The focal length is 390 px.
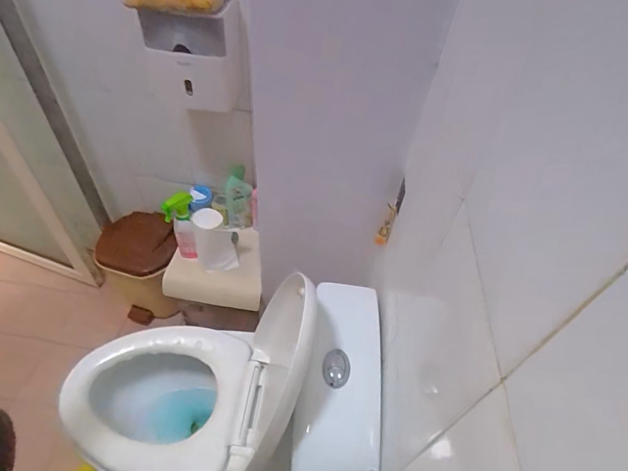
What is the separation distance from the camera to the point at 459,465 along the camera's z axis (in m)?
0.655

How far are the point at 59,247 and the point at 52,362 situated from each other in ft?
1.234

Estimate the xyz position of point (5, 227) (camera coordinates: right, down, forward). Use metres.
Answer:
(-1.069, -0.027, 1.340)

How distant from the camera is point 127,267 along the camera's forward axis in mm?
1161

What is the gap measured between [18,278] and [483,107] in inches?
63.13

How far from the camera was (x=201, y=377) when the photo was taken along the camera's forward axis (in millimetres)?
1041

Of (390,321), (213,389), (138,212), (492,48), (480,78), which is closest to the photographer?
(492,48)

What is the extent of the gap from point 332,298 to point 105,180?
0.872 metres

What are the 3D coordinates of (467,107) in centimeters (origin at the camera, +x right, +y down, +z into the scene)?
(23.8, -20.0, 60.2)

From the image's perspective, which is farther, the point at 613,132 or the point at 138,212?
the point at 138,212

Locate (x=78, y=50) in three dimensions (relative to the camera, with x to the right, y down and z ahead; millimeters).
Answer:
(-564, -444, 927)

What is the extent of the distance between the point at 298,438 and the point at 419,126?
59.0 centimetres

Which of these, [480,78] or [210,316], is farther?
[210,316]

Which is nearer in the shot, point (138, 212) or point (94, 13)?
point (94, 13)

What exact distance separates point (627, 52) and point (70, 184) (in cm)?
128.8

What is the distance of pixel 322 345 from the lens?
26.40 inches

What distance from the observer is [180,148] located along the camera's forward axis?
110.9 cm

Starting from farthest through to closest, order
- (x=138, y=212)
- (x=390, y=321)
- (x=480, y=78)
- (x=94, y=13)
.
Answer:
(x=138, y=212) → (x=94, y=13) → (x=390, y=321) → (x=480, y=78)

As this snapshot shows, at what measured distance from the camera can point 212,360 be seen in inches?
37.07

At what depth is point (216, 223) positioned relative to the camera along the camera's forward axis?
1.073 meters

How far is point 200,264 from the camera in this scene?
3.750 feet

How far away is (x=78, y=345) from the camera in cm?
130.1

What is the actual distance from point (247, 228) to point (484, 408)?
831mm
